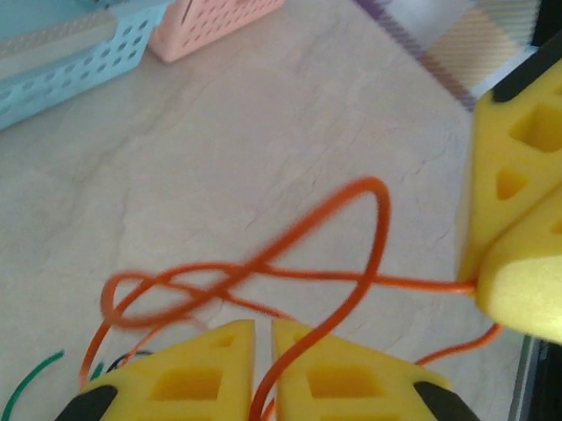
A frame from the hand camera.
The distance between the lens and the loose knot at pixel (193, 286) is 0.27 m.
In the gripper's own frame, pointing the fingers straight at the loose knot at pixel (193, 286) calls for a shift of 0.04 m left and 0.10 m down.
